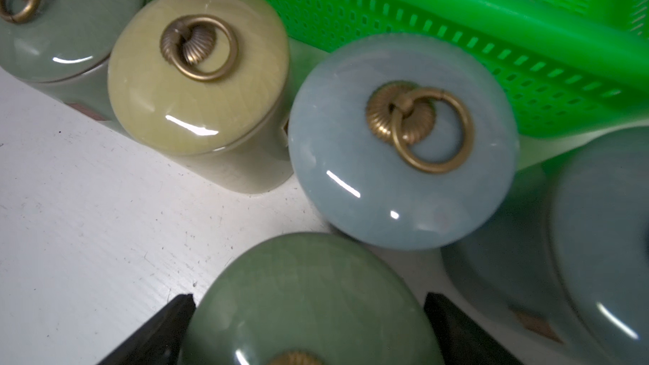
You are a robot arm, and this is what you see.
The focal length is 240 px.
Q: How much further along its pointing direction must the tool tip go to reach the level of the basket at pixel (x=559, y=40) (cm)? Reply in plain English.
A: Moving straight along its axis, the tool tip reaches the level of the basket at pixel (x=559, y=40) after 4.0 cm.
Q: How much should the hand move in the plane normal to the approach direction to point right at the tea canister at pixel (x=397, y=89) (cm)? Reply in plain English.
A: The in-plane displacement from the gripper axis to the tea canister at pixel (x=397, y=89) amounts to 2.9 cm right and 7.4 cm up.
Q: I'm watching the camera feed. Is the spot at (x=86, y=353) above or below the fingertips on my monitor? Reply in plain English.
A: In the picture, the spot at (x=86, y=353) is below the fingertips.
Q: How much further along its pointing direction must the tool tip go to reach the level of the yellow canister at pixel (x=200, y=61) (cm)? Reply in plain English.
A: Moving straight along its axis, the tool tip reaches the level of the yellow canister at pixel (x=200, y=61) after 3.4 cm.
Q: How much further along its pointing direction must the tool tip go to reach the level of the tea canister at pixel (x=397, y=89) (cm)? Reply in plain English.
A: Moving straight along its axis, the tool tip reaches the level of the tea canister at pixel (x=397, y=89) after 1.8 cm.
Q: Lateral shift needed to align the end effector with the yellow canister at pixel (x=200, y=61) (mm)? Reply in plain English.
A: To be in line with the yellow canister at pixel (x=200, y=61), the fingertips should slide 41 mm left.
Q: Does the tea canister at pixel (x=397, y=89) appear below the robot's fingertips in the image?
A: No.
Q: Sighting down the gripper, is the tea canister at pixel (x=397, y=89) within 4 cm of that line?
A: no
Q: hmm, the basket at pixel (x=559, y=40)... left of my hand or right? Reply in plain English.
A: With respect to the fingers, the basket at pixel (x=559, y=40) is located on the right.
